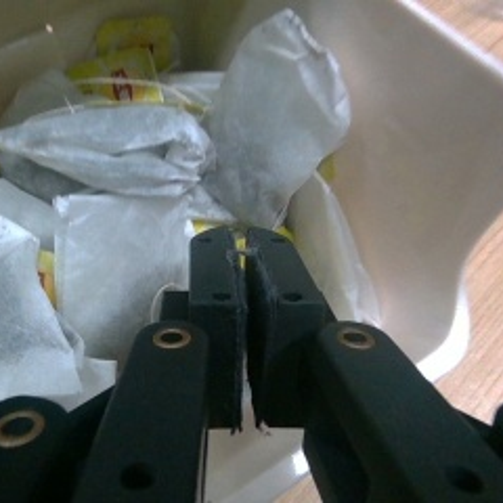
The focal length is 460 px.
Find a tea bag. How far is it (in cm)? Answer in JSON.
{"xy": [279, 116], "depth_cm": 12.2}
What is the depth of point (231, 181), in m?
0.140
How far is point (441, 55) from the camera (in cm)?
9.0
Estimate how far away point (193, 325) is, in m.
0.077
